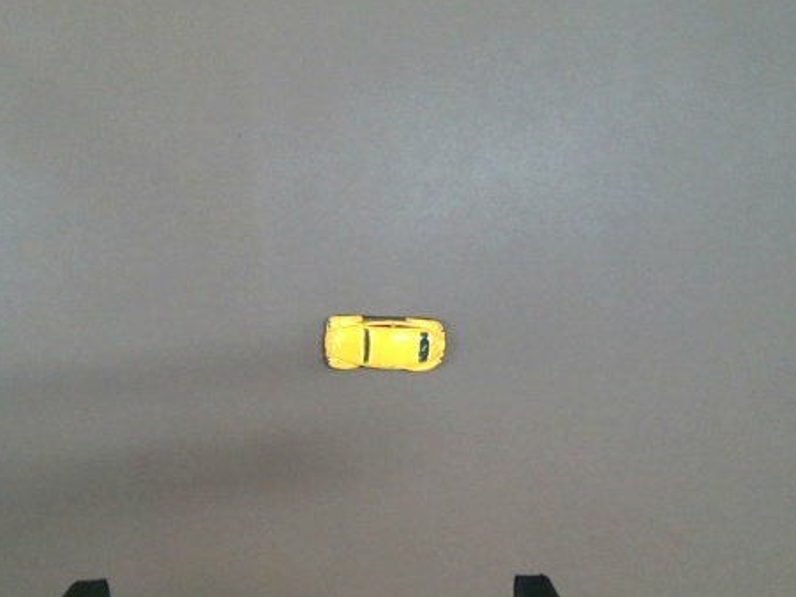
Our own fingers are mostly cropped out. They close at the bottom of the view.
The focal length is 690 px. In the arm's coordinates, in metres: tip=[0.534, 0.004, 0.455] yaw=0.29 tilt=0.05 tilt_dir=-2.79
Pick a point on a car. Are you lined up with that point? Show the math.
Car: at (382, 343)
Where the gripper would land: (368, 347)
Gap right in the picture ≈ 0.012 m
Gap up in the picture ≈ 0.003 m
Picture right, in the arm's axes = (cos(yaw), sin(yaw)) = (cos(0.29), sin(0.29)) = (0.958, 0.286)
Picture up, in the arm's axes = (-sin(yaw), cos(yaw)) = (-0.286, 0.958)
Move = gap right · picture right + gap up · picture up = 0.012 · (0.958, 0.286) + 0.003 · (-0.286, 0.958) = (0.011, 0.006) m
Goal = tip + move = (0.534, 0.004) + (0.011, 0.006) = (0.545, 0.010) m
Distance to move = √(0.011² + 0.006²) = 0.013 m
Lined up (within 0.02 m)? 0.013 < 0.02, so yes
